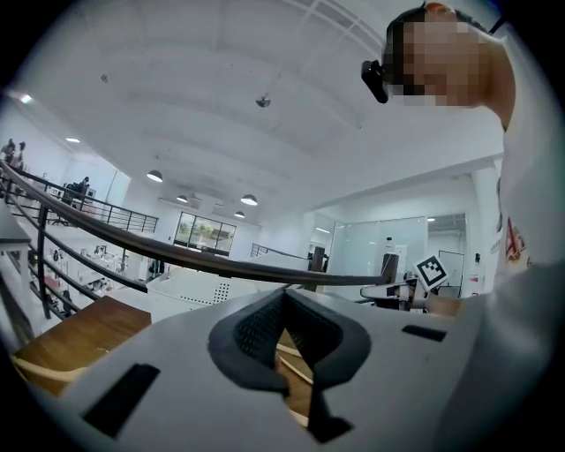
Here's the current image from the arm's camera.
[INFO] point 293,104 camera range (centimetres): 202
[INFO] farthest of point 235,252 and point 261,124: point 235,252
[INFO] further back: point 304,172 or point 174,216: point 174,216
[INFO] estimated 3D distance, point 293,104 to point 261,124 (centimetres): 90
[INFO] camera range to point 314,140 (centimetres): 282
[INFO] point 315,180 depth from viewpoint (centimetres): 307
